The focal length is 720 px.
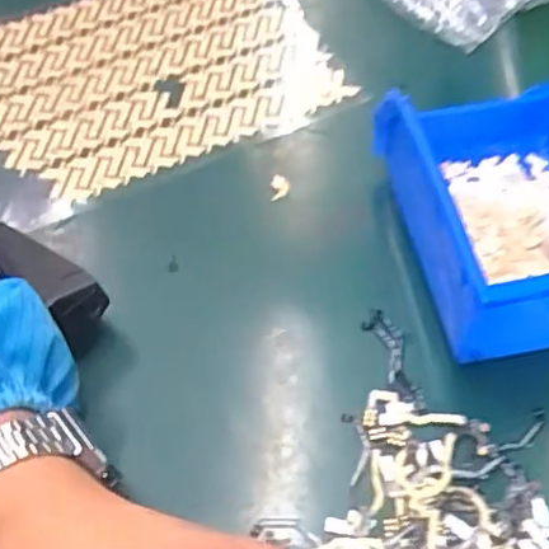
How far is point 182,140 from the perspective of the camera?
0.416m

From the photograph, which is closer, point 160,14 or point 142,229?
point 142,229

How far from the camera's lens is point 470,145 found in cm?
38.7

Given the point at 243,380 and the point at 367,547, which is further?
the point at 243,380

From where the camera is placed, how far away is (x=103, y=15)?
0.480 m

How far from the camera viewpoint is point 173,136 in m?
0.418

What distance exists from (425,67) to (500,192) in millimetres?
125

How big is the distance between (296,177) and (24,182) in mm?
154

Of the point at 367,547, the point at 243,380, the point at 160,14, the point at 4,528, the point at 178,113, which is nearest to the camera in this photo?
the point at 4,528

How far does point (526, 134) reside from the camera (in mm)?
390

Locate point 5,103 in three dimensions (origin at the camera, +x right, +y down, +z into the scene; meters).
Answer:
(-0.163, -0.104, 0.435)

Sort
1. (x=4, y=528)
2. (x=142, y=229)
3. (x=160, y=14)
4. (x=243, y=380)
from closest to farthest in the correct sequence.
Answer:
(x=4, y=528) < (x=243, y=380) < (x=142, y=229) < (x=160, y=14)

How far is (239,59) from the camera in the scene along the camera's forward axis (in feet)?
1.494

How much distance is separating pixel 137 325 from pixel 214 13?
23.2 centimetres

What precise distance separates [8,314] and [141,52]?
0.243 meters

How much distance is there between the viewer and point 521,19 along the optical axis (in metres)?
0.465

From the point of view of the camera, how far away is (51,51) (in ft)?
1.510

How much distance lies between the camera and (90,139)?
418mm

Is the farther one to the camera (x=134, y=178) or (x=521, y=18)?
(x=521, y=18)

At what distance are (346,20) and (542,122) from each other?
0.501ft

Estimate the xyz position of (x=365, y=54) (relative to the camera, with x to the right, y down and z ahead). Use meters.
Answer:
(0.058, -0.141, 0.468)

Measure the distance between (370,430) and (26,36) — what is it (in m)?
0.336

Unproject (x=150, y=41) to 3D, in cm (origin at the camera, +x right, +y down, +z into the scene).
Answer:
(-7.9, -14.9, 46.2)
